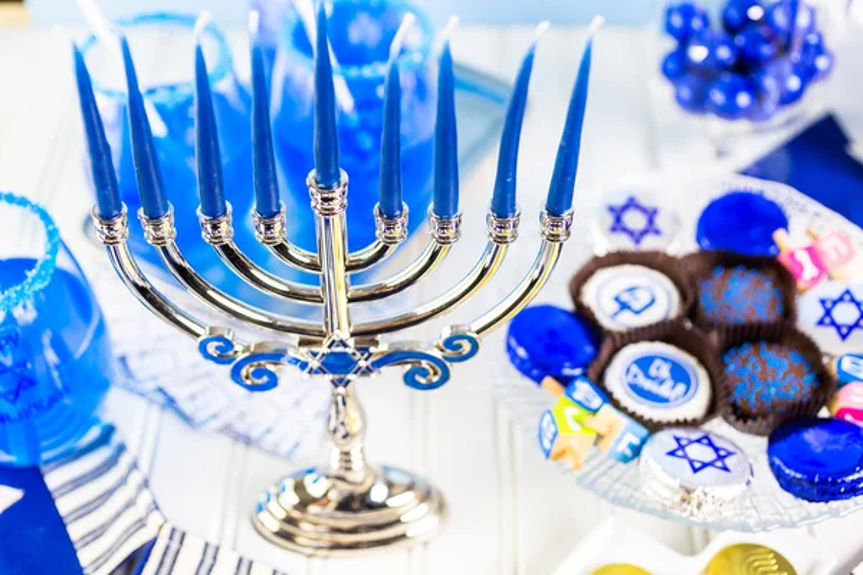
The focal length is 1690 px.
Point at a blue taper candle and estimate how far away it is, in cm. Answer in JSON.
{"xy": [262, 137], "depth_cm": 70.6}
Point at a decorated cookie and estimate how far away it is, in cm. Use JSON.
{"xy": [695, 472], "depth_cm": 83.0}
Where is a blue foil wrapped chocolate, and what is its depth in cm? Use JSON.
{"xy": [550, 344], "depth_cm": 88.9}
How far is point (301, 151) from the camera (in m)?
0.972
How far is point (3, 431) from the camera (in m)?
0.864
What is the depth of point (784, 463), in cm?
83.7
